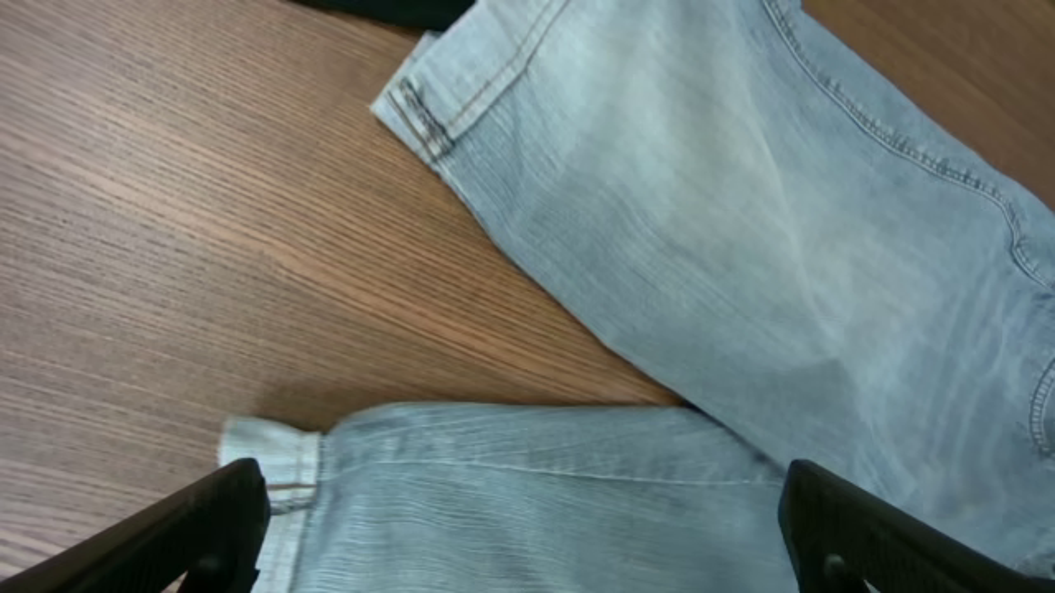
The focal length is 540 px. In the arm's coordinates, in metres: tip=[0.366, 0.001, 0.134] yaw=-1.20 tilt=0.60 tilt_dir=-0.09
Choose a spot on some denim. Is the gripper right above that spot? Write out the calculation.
Denim: pixel (785, 246)
Spot straight below the gripper: (428, 396)
Error right in the picture: about 0.191 m
Error up in the picture: about 0.077 m
Picture right, in the arm's axes = (cos(yaw), sin(yaw)) = (cos(-1.20), sin(-1.20)) = (0.362, -0.932)
Picture up, in the arm's axes = (-sin(yaw), cos(yaw)) = (0.932, 0.362)
Move = error right * picture right + error up * picture up = 0.191 * (0.362, -0.932) + 0.077 * (0.932, 0.362) = (0.141, -0.150) m
Target = tip + move = (0.366, 0.001) + (0.141, -0.150) = (0.507, -0.149) m
Length of the move = sqrt(0.141^2 + (-0.150)^2) = 0.206 m
Lined up (within 0.02 m)? 0.206 >= 0.02, so no
